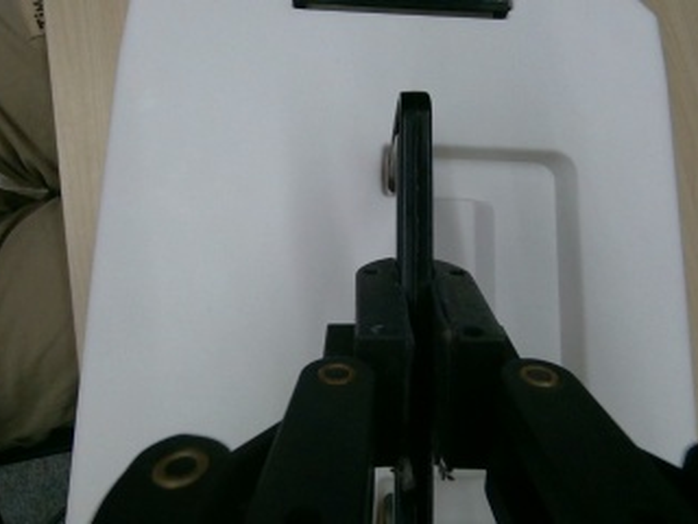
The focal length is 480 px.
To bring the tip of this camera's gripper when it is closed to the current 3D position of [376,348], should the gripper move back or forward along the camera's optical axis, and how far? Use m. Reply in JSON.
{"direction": "back", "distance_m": 0.035}

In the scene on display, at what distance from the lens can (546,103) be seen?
5.35 inches

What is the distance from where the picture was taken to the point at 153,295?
0.397 feet

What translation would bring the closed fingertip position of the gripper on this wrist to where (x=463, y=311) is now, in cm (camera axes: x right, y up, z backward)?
(0.8, -0.2, 2.9)

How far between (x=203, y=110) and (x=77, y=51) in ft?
0.955

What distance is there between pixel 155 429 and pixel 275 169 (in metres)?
0.071

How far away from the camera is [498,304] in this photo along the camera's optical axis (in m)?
0.126

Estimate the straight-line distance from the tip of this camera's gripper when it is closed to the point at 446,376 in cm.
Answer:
3.7

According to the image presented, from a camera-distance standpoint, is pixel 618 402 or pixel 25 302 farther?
pixel 25 302

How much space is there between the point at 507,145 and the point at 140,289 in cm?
10.7

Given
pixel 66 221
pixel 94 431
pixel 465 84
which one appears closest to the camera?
pixel 94 431

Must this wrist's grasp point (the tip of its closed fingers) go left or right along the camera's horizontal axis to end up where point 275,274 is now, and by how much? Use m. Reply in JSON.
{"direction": "left", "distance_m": 0.031}

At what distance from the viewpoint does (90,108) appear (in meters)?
0.342

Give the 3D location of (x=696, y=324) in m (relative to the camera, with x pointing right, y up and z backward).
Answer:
(0.279, -0.050, -0.369)

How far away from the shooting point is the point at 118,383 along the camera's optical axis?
11.6 centimetres

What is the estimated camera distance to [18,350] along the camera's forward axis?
396 millimetres

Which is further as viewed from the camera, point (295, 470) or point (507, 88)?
point (507, 88)

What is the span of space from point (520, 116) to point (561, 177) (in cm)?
2.1

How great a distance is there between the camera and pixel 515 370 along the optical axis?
72 mm

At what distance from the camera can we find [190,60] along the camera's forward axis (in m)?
0.131

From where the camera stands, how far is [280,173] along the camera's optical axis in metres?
0.128

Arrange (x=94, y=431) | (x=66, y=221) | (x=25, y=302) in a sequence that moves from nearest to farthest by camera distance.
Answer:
(x=94, y=431)
(x=66, y=221)
(x=25, y=302)

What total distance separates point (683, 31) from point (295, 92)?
44.5cm

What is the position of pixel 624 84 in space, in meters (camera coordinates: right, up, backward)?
(0.083, 0.053, -0.139)

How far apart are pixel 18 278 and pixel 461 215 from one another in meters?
0.419

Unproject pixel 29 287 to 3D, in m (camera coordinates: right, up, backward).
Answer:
(-0.272, -0.021, -0.409)

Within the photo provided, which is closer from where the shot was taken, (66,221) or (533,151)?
(533,151)
